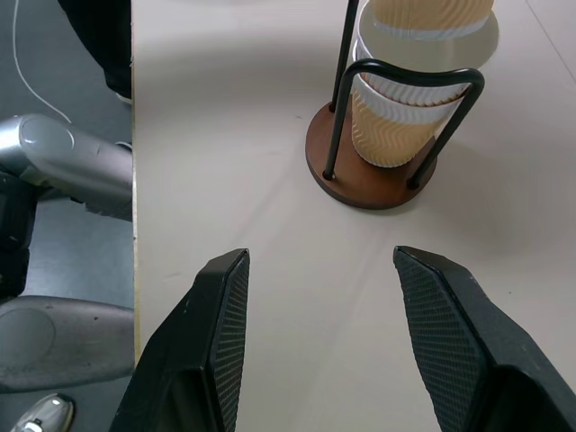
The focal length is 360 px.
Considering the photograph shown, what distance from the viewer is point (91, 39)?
912 mm

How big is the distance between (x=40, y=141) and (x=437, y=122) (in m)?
0.39

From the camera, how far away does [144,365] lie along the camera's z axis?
62mm

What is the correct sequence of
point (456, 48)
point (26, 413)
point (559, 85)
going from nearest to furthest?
point (456, 48)
point (559, 85)
point (26, 413)

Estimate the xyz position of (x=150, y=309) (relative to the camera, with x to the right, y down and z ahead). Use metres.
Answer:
(-0.094, 0.066, 0.249)

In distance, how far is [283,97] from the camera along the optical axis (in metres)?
0.32

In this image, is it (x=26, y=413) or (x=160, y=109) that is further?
(x=26, y=413)

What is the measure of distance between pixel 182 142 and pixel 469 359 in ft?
0.90

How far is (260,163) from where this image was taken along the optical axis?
0.955ft

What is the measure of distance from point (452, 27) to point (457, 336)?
0.16 metres

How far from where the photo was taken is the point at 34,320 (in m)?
0.33

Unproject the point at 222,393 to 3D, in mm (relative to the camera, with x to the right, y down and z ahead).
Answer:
(-11, 33, 66)

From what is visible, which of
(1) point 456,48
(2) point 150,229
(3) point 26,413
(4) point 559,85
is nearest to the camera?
(1) point 456,48

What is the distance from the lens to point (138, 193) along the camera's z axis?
0.903 feet

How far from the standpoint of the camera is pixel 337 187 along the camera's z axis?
0.27 meters

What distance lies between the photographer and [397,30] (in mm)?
175

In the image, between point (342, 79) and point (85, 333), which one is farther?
point (85, 333)

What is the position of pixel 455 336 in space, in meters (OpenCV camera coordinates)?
(0.033, 0.023, 0.068)

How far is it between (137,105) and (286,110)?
0.428 ft

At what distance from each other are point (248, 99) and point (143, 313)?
0.644ft

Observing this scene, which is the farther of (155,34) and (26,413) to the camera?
(26,413)

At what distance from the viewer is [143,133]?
0.30m

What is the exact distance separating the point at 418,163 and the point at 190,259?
19.1cm
